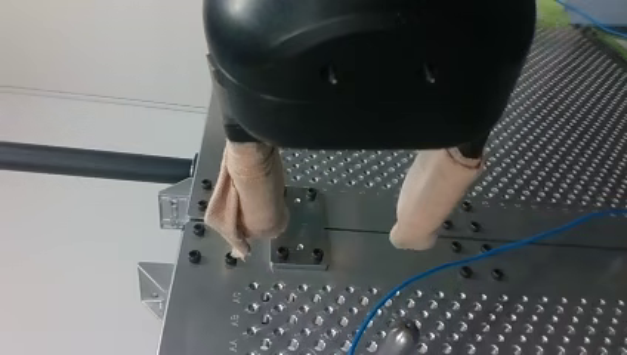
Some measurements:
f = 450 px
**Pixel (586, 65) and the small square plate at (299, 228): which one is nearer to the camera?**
The small square plate at (299, 228).

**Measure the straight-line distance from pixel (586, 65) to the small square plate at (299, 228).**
75.4 cm.

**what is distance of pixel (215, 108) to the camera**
53.7 cm.

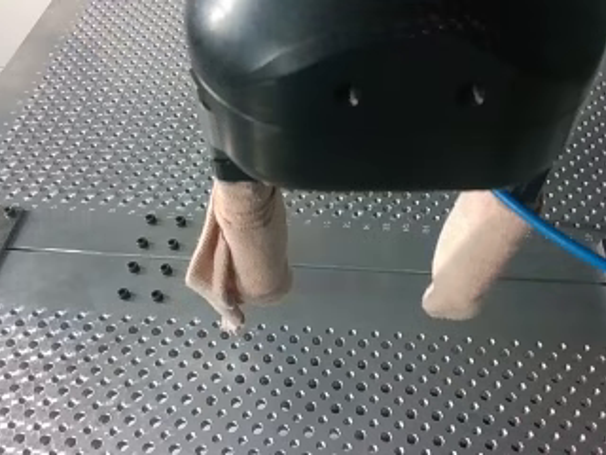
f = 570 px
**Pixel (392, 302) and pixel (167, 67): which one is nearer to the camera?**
Pixel (392, 302).

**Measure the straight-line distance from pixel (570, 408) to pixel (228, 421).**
27.2 cm.

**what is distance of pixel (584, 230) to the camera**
56.3 cm.

